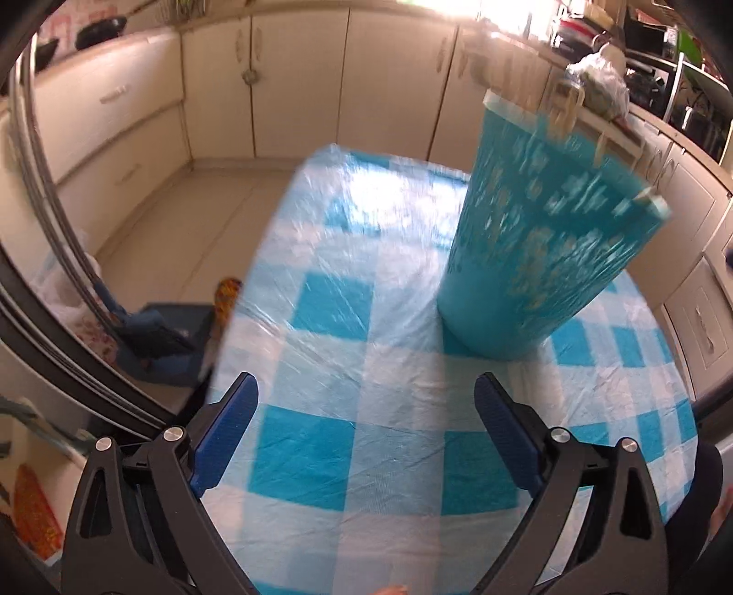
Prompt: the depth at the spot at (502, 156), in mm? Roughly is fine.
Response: Around 110 mm.

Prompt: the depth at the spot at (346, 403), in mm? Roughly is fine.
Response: Around 163 mm.

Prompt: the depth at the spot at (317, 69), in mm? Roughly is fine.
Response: Around 760 mm.

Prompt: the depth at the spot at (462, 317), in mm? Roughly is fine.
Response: Around 189 mm.

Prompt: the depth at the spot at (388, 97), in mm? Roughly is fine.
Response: Around 830 mm.

